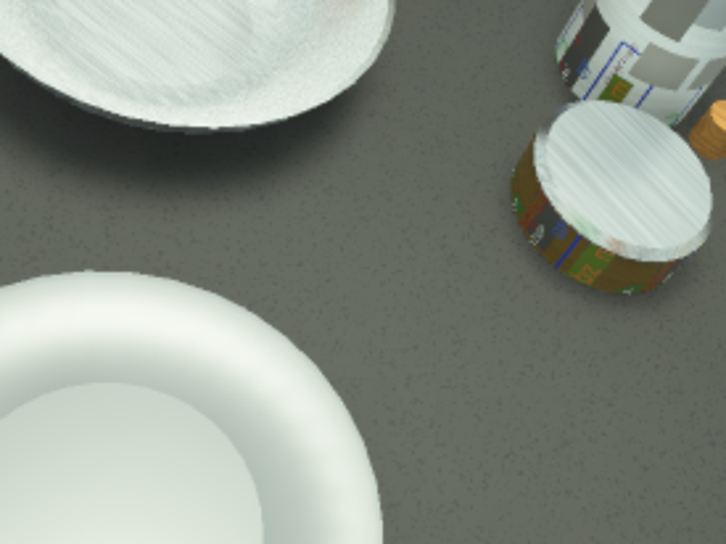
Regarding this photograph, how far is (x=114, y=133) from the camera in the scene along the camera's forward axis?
0.467 m

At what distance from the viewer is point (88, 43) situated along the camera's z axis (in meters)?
0.482

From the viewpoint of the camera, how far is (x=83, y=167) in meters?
0.455

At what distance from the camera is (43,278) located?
0.409 metres

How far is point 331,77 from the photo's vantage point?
18.75 inches

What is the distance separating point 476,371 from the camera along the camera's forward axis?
0.457m
